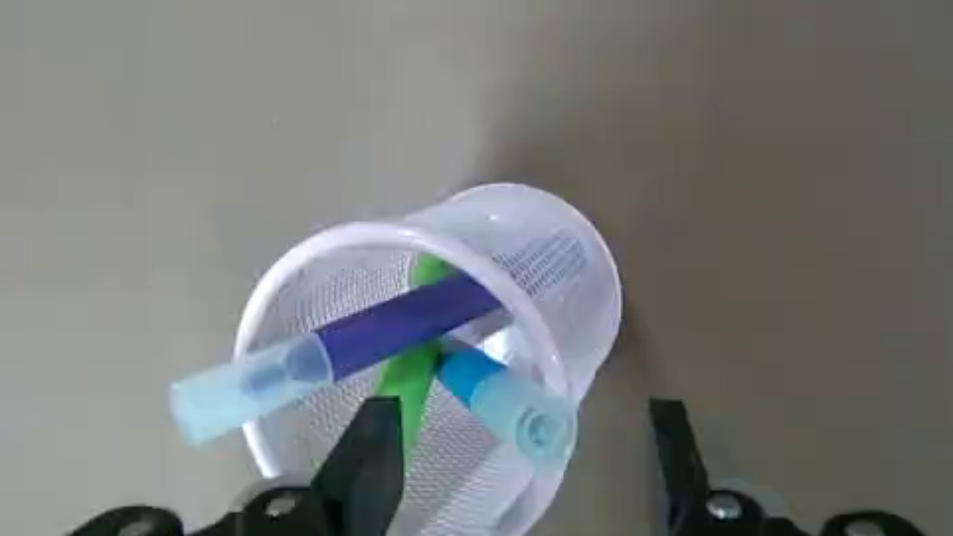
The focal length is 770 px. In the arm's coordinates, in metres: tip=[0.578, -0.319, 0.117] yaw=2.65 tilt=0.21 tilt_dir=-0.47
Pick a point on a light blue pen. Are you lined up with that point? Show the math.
Light blue pen: at (505, 404)
Going straight down, the gripper lands at: (554, 389)
Offset right in the picture ≈ -0.012 m
Offset up in the picture ≈ -0.004 m
Picture right, in the arm's axes = (cos(yaw), sin(yaw)) = (cos(2.65), sin(2.65)) = (-0.882, 0.472)
Picture up, in the arm's axes = (-sin(yaw), cos(yaw)) = (-0.472, -0.882)
Move = offset right * picture right + offset up * picture up = -0.012 * (-0.882, 0.472) + (-0.004) * (-0.472, -0.882) = (0.012, -0.002) m
Goal = tip + move = (0.578, -0.319) + (0.012, -0.002) = (0.590, -0.321) m
Length of the move = sqrt(0.012^2 + (-0.002)^2) = 0.012 m
Lined up (within 0.02 m)? 0.012 < 0.02, so yes
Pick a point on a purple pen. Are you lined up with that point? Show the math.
Purple pen: at (358, 341)
Going straight down, the gripper lands at: (554, 389)
Offset right in the picture ≈ -0.056 m
Offset up in the picture ≈ 0.003 m
Picture right, in the arm's axes = (cos(yaw), sin(yaw)) = (cos(2.65), sin(2.65)) = (-0.882, 0.472)
Picture up, in the arm's axes = (-sin(yaw), cos(yaw)) = (-0.472, -0.882)
Move = offset right * picture right + offset up * picture up = -0.056 * (-0.882, 0.472) + 0.003 * (-0.472, -0.882) = (0.048, -0.029) m
Goal = tip + move = (0.578, -0.319) + (0.048, -0.029) = (0.626, -0.348) m
Length of the move = sqrt(0.048^2 + (-0.029)^2) = 0.056 m
Lined up (within 0.02 m)? 0.056 >= 0.02, so no
